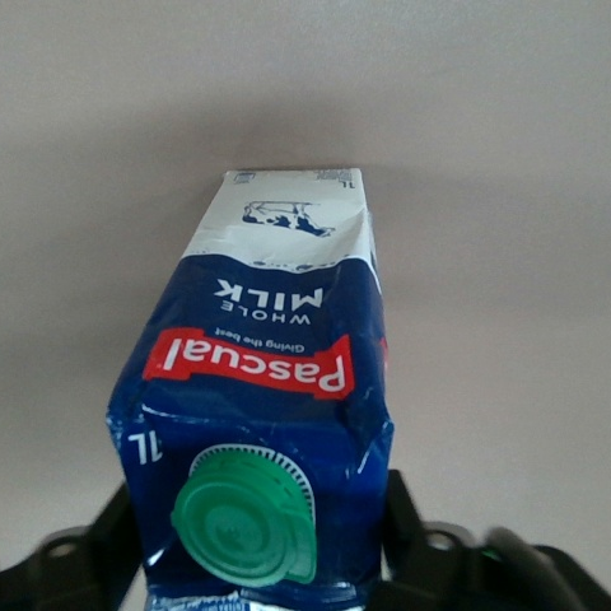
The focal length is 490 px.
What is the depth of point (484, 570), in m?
0.106
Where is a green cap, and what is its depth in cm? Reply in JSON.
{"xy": [241, 514], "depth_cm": 10.8}
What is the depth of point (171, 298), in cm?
15.9
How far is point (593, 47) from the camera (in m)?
0.239
